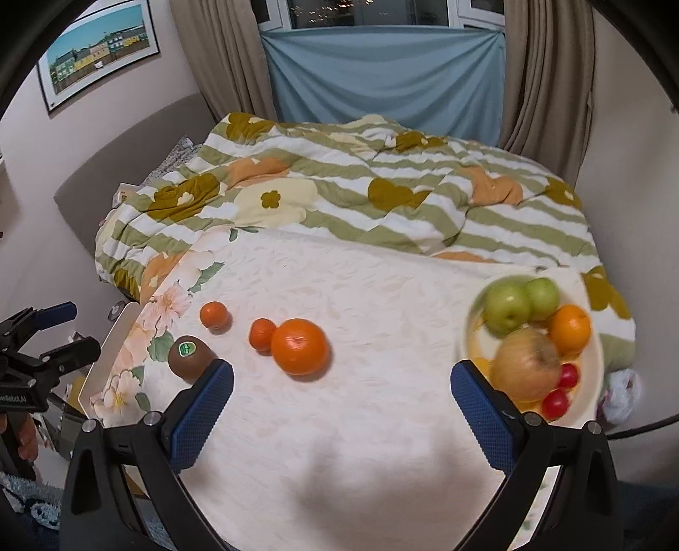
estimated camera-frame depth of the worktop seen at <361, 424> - 22 cm
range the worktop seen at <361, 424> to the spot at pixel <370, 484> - 6 cm
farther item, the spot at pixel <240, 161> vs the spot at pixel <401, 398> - the spot at pixel <240, 161>
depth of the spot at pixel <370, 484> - 19 cm
